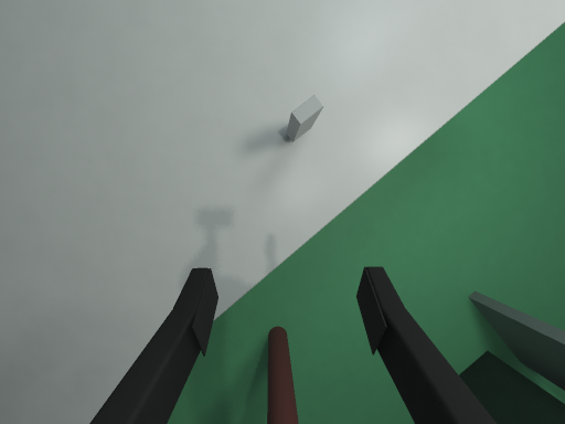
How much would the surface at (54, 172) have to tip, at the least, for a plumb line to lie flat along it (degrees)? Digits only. 90
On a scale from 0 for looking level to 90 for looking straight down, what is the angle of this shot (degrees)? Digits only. 86
